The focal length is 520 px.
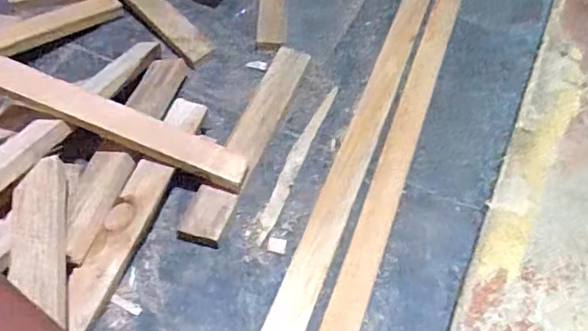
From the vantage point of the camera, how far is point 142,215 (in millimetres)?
519

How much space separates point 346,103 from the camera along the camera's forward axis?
63.3cm

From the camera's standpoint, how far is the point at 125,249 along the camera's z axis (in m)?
0.499

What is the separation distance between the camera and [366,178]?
55.9 centimetres

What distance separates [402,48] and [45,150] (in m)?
0.433

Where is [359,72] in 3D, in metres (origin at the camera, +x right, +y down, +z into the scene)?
(0.084, -0.118, 0.665)

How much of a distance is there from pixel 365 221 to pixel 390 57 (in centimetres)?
23.4

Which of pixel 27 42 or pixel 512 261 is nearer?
pixel 512 261

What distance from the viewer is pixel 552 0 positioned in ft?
2.456

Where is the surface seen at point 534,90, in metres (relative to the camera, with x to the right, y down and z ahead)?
(0.289, -0.090, 0.627)

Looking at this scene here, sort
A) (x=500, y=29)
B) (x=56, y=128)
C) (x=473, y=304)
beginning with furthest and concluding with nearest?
(x=500, y=29) → (x=56, y=128) → (x=473, y=304)

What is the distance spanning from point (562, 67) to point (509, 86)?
6.4cm

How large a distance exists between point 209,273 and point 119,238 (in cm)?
9.3

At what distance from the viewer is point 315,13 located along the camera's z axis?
2.294 feet

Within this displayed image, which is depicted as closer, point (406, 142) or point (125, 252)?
point (125, 252)

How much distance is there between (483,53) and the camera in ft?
2.249

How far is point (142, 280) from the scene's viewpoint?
50.9cm

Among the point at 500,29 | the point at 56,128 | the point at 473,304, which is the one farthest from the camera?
the point at 500,29

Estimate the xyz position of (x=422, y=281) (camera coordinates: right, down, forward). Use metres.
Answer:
(0.127, 0.114, 0.513)

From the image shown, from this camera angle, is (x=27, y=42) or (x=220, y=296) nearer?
(x=220, y=296)

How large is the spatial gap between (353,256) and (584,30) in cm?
44.8

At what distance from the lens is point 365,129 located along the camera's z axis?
1.967 feet

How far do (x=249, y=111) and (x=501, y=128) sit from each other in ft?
0.990
